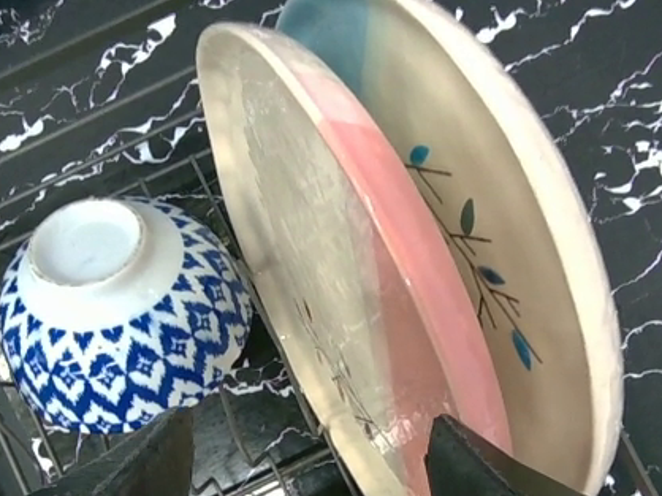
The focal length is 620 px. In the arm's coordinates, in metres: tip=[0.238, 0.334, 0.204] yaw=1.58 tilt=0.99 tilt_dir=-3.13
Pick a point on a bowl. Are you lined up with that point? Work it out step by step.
Bowl: at (124, 312)
Where the gripper would land if it went straight down: (309, 419)
Error right in the picture ≈ -0.071 m
Error up in the picture ≈ 0.041 m
Picture right, in the arm's axes = (cos(yaw), sin(yaw)) = (cos(1.58), sin(1.58)) = (-0.009, 1.000)
Picture up, in the arm's axes = (-sin(yaw), cos(yaw)) = (-1.000, -0.009)
Move = error right × picture right + error up × picture up = -0.071 × (-0.009, 1.000) + 0.041 × (-1.000, -0.009) = (-0.040, -0.071) m
New position = tip + move = (0.238, 0.334) + (-0.040, -0.071) = (0.198, 0.263) m
Length of the move = √((-0.040)² + (-0.071)²) = 0.081 m
Lined up (within 0.02 m)? 0.081 ≥ 0.02, so no
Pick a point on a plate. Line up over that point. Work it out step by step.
Plate: at (420, 355)
Where the gripper would land if it went straight down: (309, 419)
Error right in the picture ≈ 0.030 m
Error up in the picture ≈ 0.017 m
Picture right, in the arm's axes = (cos(yaw), sin(yaw)) = (cos(1.58), sin(1.58)) = (-0.009, 1.000)
Picture up, in the arm's axes = (-sin(yaw), cos(yaw)) = (-1.000, -0.009)
Move = error right × picture right + error up × picture up = 0.030 × (-0.009, 1.000) + 0.017 × (-1.000, -0.009) = (-0.017, 0.030) m
New position = tip + move = (0.238, 0.334) + (-0.017, 0.030) = (0.221, 0.364) m
Length of the move = √((-0.017)² + 0.030²) = 0.034 m
Lined up already (within 0.02 m)? 0.034 ≥ 0.02, so no
